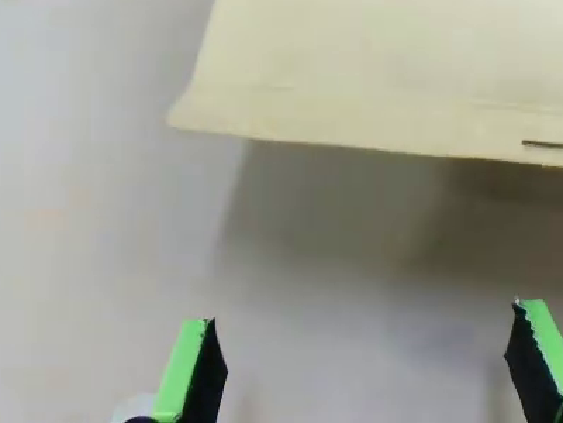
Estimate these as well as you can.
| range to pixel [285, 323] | 8 in. |
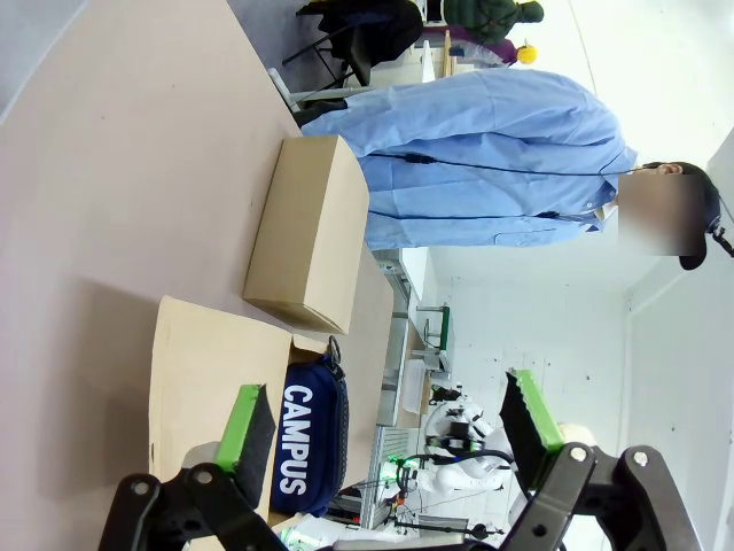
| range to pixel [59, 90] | 9 in. |
